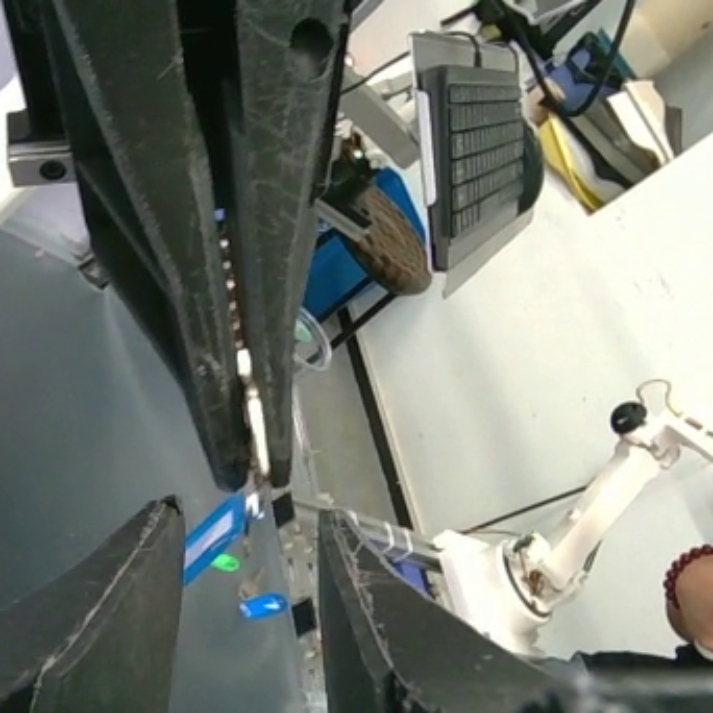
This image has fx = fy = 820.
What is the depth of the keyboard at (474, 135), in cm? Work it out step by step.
True size ≈ 13.6 cm
Opposite edges: (470, 67), (481, 238)
Apparent size = sqrt((481 - 470)^2 + (238 - 67)^2) = 171 px
Depth = focal length * true size / apparent size = 820 * 13.6 / 171 = 65.2 cm
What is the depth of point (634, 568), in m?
2.077
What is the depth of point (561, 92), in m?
2.690
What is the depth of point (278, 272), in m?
0.148
